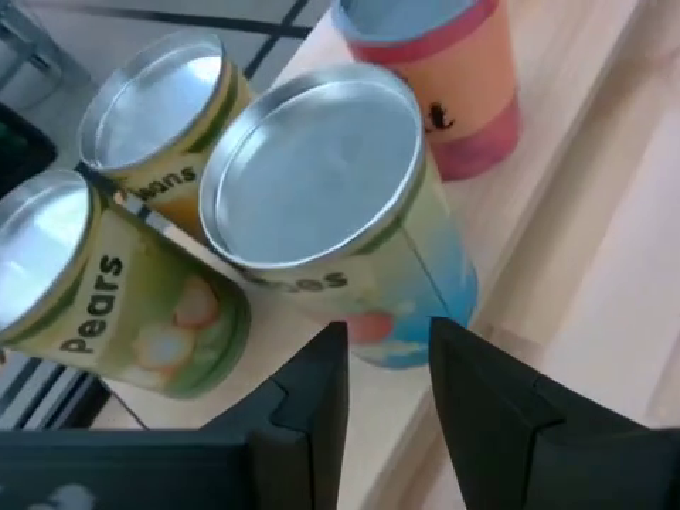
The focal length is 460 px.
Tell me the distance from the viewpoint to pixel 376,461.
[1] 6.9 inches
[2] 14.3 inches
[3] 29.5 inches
1
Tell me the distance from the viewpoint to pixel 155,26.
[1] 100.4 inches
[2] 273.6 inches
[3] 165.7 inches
1
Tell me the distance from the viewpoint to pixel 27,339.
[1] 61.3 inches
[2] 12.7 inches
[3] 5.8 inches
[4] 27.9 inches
3
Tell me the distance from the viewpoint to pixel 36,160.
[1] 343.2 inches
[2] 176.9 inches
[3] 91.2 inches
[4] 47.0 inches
3
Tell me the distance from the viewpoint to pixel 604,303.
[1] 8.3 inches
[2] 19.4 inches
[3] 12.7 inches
1
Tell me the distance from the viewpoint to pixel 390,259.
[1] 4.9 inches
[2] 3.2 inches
1
